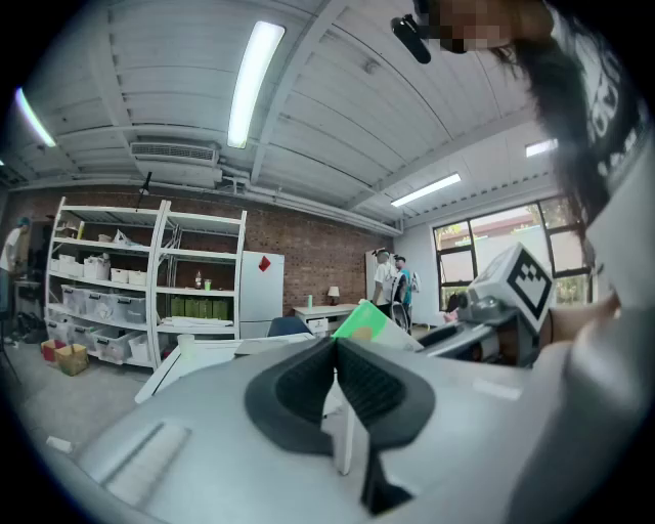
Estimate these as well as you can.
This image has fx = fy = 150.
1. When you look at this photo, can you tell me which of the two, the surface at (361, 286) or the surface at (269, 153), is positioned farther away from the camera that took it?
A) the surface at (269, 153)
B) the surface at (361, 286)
B
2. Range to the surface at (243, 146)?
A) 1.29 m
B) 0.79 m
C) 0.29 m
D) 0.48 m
A
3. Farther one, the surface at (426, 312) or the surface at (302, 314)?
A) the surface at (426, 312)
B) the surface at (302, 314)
A
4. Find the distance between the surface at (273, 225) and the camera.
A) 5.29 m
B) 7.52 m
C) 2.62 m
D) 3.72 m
C
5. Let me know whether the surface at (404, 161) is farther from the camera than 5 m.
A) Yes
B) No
B
